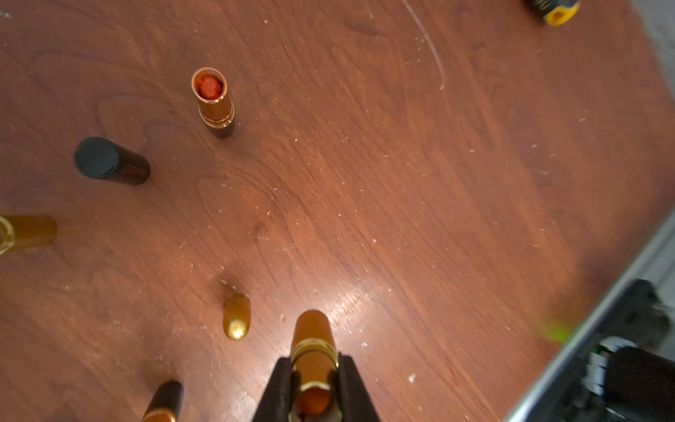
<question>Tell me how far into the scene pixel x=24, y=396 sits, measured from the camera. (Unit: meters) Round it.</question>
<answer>0.16</answer>
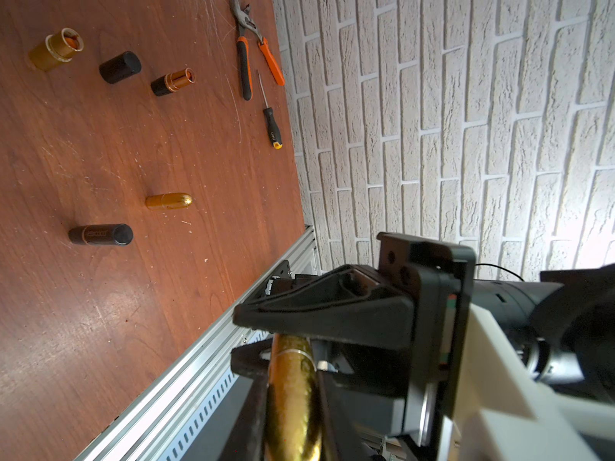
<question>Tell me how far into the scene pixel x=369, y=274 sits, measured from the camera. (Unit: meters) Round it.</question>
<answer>0.15</answer>
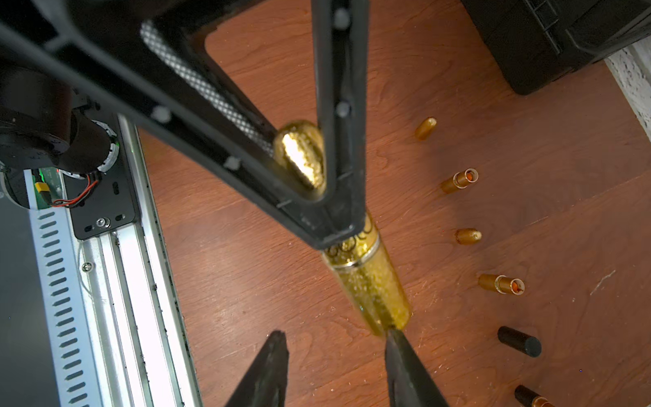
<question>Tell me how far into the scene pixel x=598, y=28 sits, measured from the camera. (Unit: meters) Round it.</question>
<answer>0.27</answer>
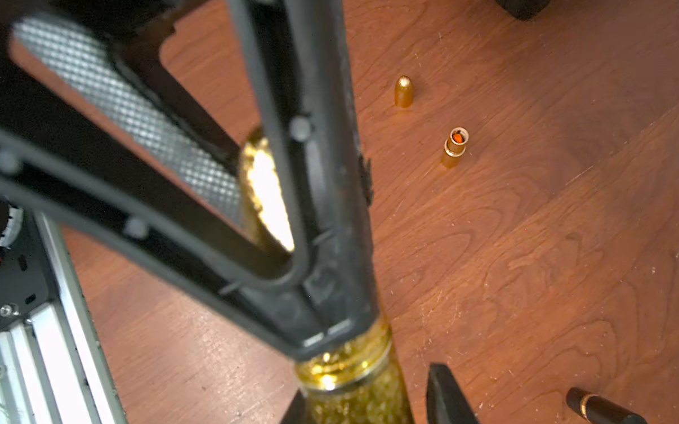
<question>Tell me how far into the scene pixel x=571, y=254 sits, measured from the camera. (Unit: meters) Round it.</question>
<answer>0.34</answer>
